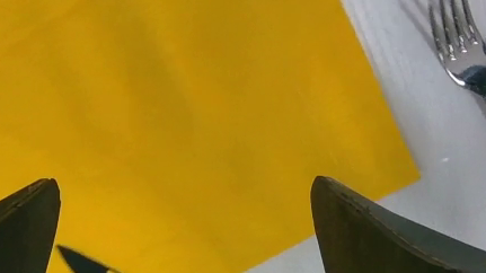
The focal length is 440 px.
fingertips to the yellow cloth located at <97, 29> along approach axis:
11.4 centimetres
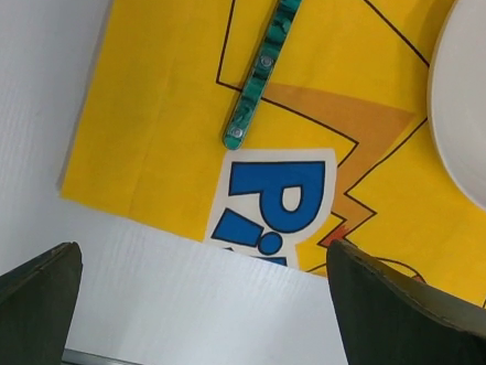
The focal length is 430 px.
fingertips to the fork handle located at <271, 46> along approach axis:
15.0 centimetres
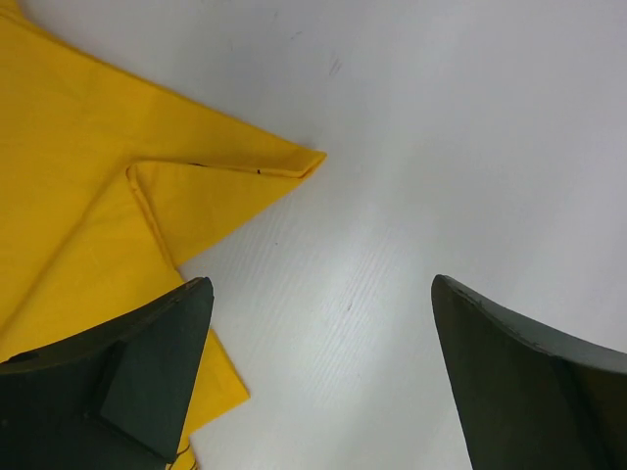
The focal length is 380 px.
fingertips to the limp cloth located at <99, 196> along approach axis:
11.3 centimetres
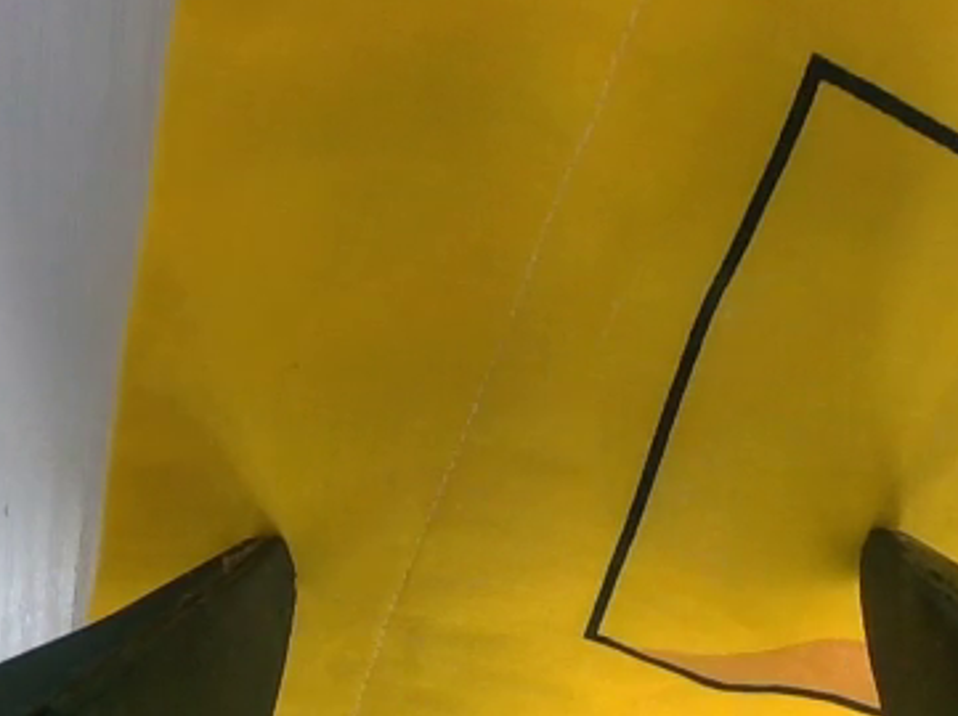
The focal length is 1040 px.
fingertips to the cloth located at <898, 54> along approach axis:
1.4 centimetres
